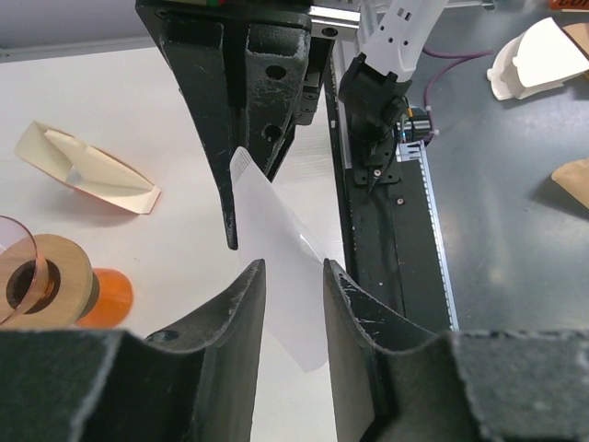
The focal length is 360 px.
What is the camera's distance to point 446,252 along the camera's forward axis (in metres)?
0.516

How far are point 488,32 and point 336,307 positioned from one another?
0.727 meters

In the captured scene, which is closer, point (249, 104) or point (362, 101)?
point (249, 104)

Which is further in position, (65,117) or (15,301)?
(65,117)

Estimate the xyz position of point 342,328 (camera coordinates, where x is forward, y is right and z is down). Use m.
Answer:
(0.088, 0.011, 0.026)

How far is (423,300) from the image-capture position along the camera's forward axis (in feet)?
1.622

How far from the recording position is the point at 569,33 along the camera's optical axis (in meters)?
0.585

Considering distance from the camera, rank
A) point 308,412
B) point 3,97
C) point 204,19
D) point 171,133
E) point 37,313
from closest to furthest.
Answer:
1. point 204,19
2. point 37,313
3. point 308,412
4. point 171,133
5. point 3,97

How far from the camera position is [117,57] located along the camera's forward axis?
66.9cm

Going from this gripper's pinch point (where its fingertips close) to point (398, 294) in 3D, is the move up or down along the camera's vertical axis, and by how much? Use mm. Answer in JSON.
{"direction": "down", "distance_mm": 80}

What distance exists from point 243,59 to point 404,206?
442mm

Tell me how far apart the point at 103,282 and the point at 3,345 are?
49.5 centimetres

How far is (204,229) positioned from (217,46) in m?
0.445

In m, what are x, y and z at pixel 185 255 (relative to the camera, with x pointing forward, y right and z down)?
(0.537, -0.168, 0.048)

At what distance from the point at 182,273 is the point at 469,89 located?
1.815 feet

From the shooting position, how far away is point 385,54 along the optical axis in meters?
0.427

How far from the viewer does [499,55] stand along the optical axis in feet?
1.996

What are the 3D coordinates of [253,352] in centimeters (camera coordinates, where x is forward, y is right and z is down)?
(10.9, -1.3, 3.9)

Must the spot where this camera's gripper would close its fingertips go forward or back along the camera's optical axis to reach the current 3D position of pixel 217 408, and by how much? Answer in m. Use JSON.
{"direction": "back", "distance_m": 0.085}

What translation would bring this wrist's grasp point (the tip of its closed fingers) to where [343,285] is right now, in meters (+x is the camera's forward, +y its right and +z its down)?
(-0.036, 0.016, 0.002)

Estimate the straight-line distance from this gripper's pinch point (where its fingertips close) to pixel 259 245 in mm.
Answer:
31

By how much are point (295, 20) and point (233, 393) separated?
0.117 m

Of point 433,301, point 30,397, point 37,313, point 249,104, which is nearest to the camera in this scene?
point 30,397

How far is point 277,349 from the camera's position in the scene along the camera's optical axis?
487mm

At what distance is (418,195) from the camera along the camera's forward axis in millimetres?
543

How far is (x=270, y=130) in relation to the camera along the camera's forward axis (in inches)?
6.24

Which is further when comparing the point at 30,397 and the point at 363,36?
the point at 363,36
